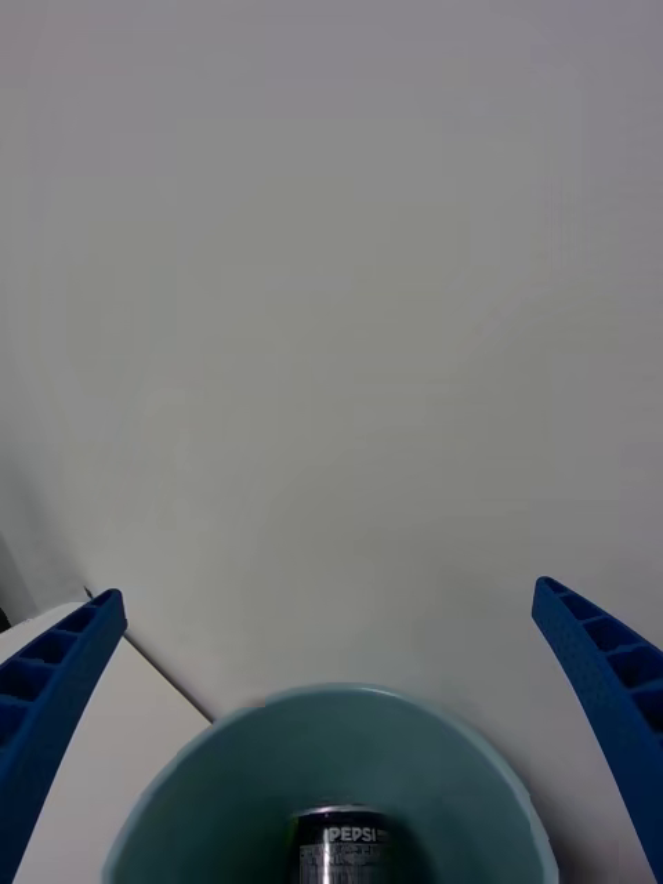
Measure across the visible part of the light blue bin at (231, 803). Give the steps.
Real size ≈ 15.5 cm
Edges: (152, 784), (521, 784)
Apparent size = 521 − 152 = 369 px
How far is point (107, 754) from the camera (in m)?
0.512
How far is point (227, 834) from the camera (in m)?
0.265
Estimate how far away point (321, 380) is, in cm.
25.5
